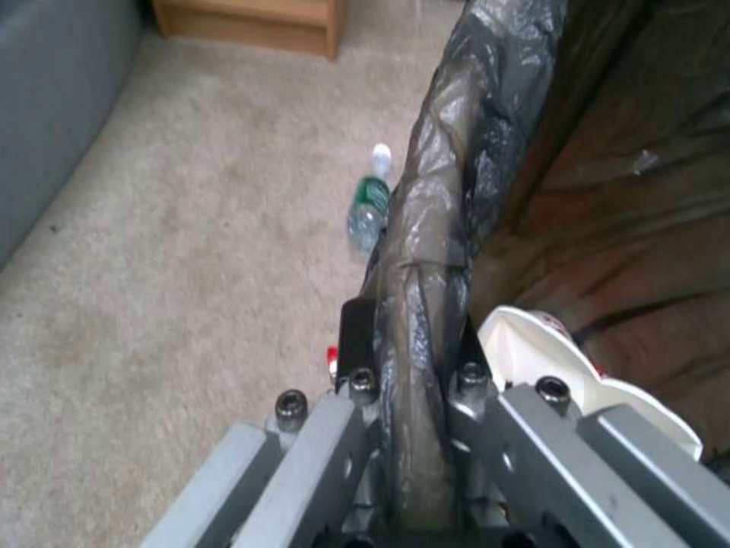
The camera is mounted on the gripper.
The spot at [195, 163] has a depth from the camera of 684 millimetres.
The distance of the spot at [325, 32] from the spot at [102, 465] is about 766 millimetres.
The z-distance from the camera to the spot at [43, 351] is 484 millimetres.
